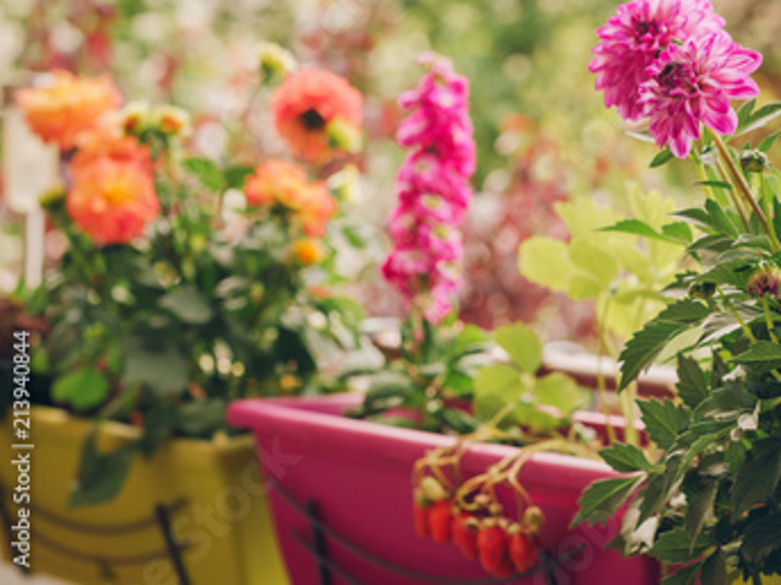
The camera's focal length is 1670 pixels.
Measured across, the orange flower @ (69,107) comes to 78 millimeters.
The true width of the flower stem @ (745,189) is 6 millimeters.
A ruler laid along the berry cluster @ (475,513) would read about 90 millimeters.
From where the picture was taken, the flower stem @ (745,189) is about 798 millimeters away.
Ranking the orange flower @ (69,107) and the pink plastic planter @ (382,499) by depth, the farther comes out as the orange flower.
